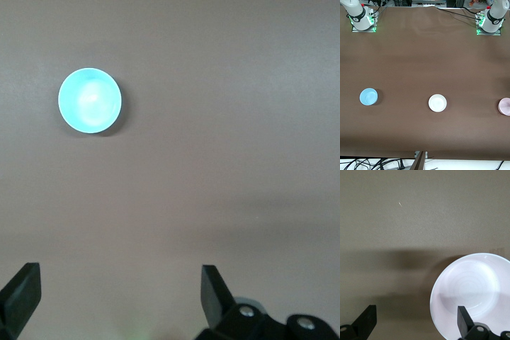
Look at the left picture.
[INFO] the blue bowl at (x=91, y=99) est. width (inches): 5
